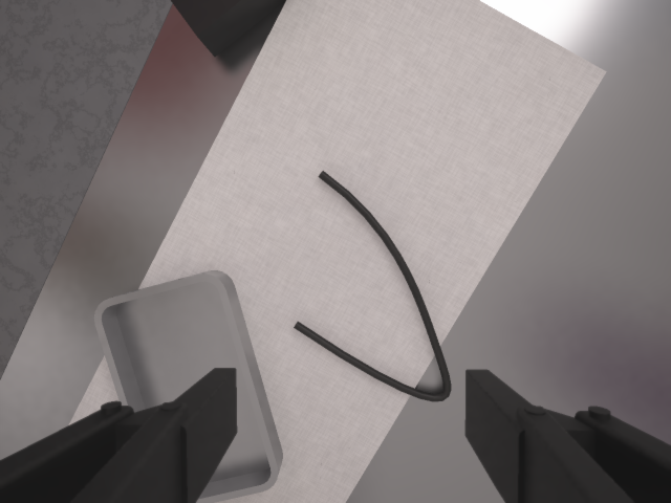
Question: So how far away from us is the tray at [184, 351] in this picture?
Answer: 33.8 centimetres

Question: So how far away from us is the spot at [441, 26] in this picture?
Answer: 31.0 centimetres

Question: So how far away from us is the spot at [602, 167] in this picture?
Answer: 31.6 centimetres

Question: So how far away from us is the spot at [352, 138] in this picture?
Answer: 32.0 centimetres

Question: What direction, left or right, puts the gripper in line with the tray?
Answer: left

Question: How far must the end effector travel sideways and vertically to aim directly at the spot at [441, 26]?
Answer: right by 7.2 centimetres and up by 22.2 centimetres

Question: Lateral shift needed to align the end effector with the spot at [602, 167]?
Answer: right by 20.3 centimetres

